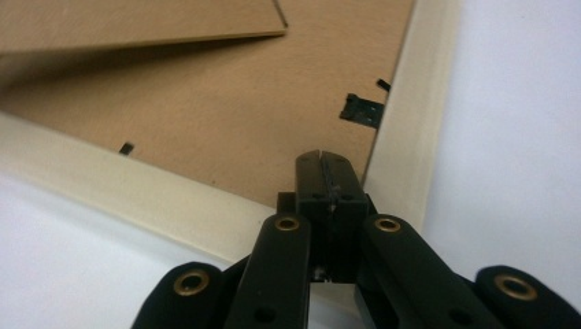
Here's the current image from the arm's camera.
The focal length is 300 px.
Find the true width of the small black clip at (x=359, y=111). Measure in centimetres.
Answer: 1.8
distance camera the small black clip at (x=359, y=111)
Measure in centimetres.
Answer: 13.9
